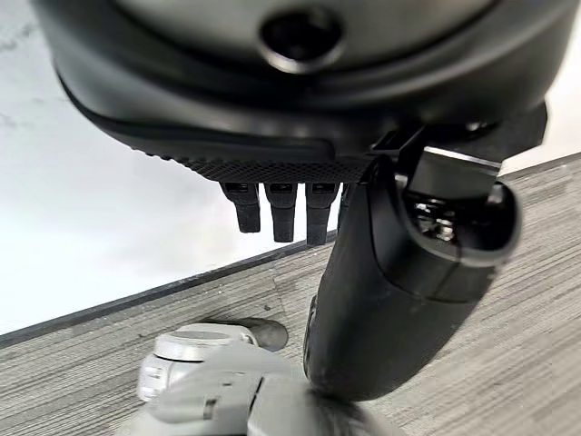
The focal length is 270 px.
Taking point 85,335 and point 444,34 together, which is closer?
point 444,34

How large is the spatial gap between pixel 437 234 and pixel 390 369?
0.131ft

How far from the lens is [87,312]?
19.05 inches

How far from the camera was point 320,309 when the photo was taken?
81 mm

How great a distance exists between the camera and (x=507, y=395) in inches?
23.74

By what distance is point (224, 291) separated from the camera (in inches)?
20.98

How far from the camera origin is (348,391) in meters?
0.082

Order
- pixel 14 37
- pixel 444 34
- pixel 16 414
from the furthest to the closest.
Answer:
pixel 16 414, pixel 14 37, pixel 444 34

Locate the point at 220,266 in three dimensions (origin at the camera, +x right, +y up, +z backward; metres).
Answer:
(-0.164, -0.076, -0.544)

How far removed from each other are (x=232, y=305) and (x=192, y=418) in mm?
441

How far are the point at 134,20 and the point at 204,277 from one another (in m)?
0.535

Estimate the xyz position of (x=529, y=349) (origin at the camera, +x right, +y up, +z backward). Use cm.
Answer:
(52.8, -28.2, -63.5)

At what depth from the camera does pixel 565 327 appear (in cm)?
66.4

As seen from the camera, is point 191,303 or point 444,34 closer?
point 444,34

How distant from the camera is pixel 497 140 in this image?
0.159 ft

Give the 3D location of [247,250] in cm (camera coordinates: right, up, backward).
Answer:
(-10.9, -4.3, -53.6)

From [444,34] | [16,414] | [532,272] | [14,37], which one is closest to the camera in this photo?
[444,34]

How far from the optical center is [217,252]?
0.500 metres

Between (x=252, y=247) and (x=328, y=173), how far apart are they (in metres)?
0.464

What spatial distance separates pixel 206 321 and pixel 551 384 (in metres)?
0.793

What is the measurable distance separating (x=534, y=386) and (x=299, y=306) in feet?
1.897

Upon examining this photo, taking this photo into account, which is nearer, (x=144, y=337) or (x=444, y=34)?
(x=444, y=34)

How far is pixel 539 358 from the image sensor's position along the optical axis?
0.636 m
